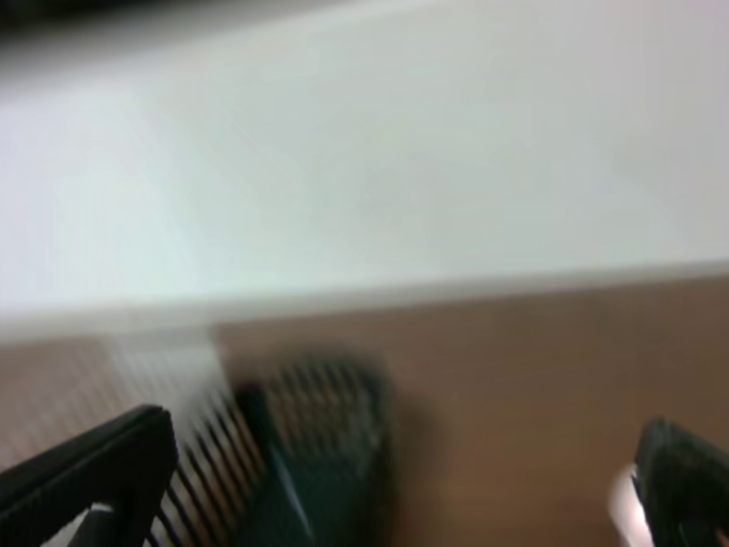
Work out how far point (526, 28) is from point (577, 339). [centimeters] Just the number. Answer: 32.9
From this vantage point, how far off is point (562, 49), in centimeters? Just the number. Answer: 50.6
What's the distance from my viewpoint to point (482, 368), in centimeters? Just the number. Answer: 45.9
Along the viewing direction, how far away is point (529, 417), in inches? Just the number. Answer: 15.2
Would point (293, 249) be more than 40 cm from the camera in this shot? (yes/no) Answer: Yes
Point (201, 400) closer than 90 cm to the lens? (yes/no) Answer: Yes
